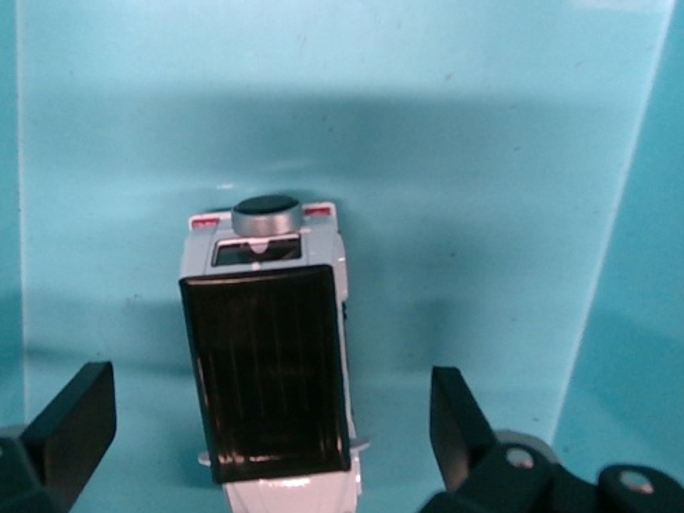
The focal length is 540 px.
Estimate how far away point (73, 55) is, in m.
0.178
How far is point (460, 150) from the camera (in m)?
0.194
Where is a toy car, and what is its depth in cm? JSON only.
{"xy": [264, 264], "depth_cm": 15.4}
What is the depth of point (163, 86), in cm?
18.3
